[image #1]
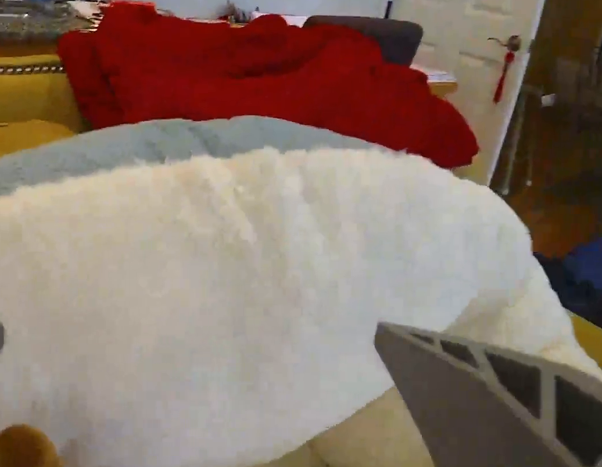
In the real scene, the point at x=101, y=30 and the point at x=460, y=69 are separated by two hundred twenty-three centimetres, point to point.
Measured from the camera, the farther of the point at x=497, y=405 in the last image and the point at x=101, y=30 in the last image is the point at x=101, y=30 in the last image.
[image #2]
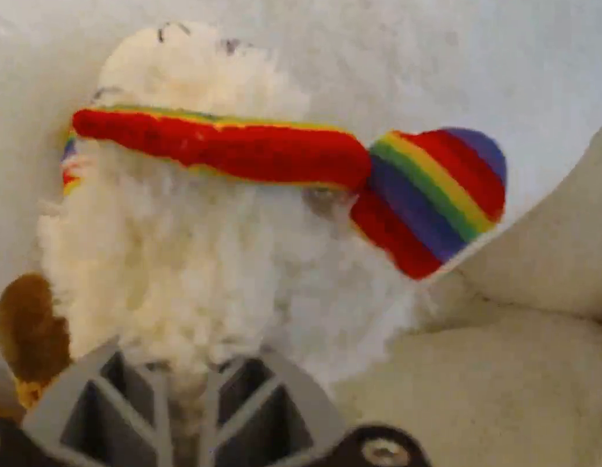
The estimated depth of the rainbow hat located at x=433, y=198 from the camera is eleven centimetres.
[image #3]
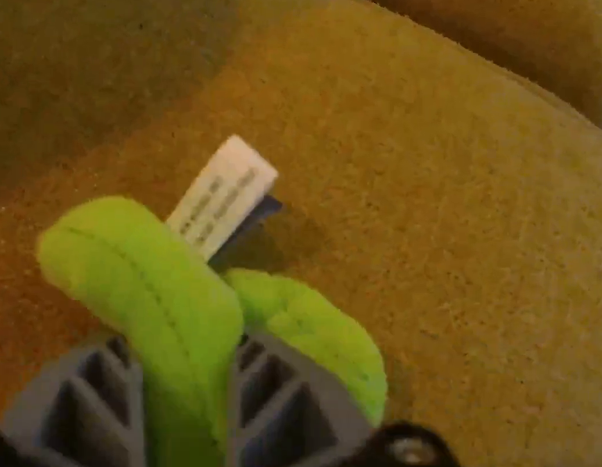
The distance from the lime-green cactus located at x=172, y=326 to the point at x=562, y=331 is eleven centimetres.
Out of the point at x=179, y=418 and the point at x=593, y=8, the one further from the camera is the point at x=593, y=8.
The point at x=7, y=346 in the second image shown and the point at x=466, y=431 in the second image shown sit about twenty-one centimetres from each other.
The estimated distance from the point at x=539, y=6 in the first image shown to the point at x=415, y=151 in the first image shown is one hundred ninety-six centimetres.
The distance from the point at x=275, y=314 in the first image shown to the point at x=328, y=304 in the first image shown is three centimetres.
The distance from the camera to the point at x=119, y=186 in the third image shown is fourteen centimetres.
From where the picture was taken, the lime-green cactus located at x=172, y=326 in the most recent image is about ten centimetres away.
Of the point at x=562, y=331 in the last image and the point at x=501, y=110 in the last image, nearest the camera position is the point at x=562, y=331 in the last image.
